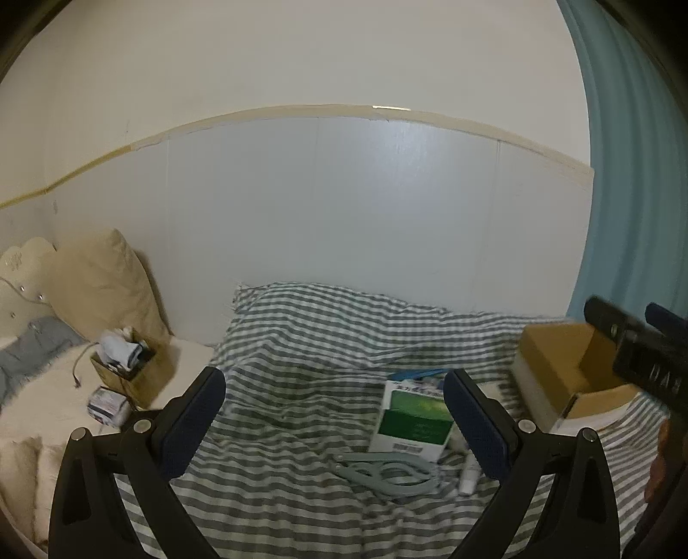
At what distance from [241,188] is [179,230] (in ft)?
0.702

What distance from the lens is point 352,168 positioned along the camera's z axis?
1.632ft

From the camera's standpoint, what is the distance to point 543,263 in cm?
52.0

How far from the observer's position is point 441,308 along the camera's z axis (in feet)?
1.890

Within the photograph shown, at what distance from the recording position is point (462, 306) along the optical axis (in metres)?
0.587

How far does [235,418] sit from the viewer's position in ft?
0.989

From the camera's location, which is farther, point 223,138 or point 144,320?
point 144,320

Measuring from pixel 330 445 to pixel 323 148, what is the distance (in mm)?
528

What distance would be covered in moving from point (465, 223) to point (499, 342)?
10.34 inches

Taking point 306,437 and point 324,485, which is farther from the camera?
point 306,437

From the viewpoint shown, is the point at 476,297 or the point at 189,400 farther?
the point at 476,297

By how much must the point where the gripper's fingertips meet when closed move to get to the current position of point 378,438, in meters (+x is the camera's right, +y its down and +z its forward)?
(0.046, 0.137, 0.152)

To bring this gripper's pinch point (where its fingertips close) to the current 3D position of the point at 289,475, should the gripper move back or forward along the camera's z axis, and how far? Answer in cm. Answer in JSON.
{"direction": "forward", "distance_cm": 9.8}

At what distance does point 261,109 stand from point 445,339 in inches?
24.74

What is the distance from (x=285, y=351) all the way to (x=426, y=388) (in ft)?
0.770

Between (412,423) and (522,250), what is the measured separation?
49.7 cm

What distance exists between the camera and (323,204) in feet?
1.752

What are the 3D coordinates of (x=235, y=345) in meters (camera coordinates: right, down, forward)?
(-0.181, 0.089, 0.433)

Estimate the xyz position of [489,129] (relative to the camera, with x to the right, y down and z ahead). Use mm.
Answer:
(323, -356, 423)

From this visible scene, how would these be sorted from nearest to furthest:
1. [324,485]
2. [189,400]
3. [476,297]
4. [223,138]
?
[189,400] < [324,485] < [223,138] < [476,297]

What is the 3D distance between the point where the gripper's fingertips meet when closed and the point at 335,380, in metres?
0.310

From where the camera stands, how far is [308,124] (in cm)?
46.5

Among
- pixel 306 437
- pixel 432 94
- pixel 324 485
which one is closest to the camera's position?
pixel 324 485

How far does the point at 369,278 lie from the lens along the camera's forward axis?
58.6 centimetres

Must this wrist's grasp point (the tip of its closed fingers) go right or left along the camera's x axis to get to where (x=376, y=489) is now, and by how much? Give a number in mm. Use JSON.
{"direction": "right", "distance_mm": 41}

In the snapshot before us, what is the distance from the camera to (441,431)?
265 mm

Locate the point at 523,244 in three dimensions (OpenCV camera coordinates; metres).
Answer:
(0.435, -0.119, 0.512)
